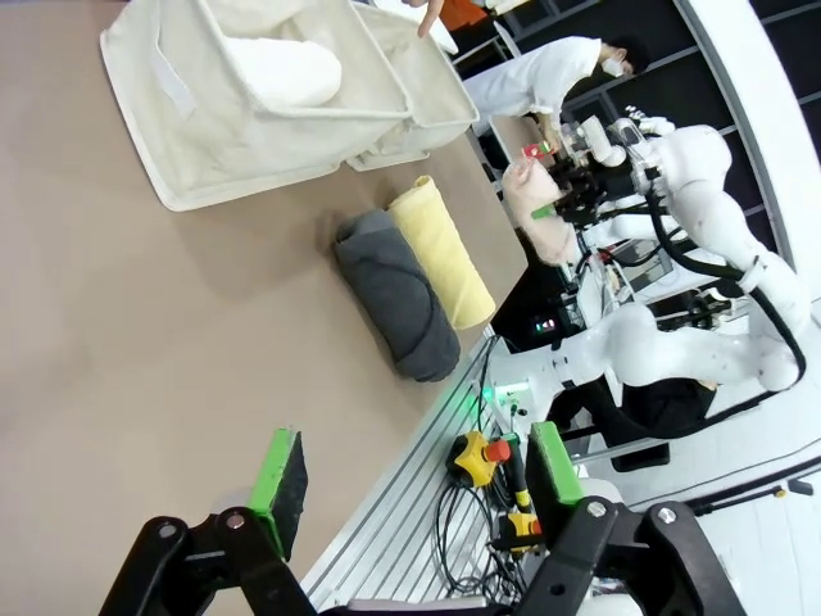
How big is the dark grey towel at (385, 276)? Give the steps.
Physical span ≈ 20.5 cm
Endpoints: (353, 219), (443, 378)
Span in pixels = √((443 - 353)² + (378 - 219)²) = 183 px
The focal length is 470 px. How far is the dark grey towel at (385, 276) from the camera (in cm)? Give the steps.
Distance from the camera = focal length · physical span / span in pixels = 470 · 20.5 / 183 = 52.7 cm
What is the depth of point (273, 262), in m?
0.446
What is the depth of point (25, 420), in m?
0.213
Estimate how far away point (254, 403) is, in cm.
37.3
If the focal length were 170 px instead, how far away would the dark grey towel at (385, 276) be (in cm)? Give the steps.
Distance from the camera = focal length · physical span / span in pixels = 170 · 20.5 / 183 = 19.0 cm
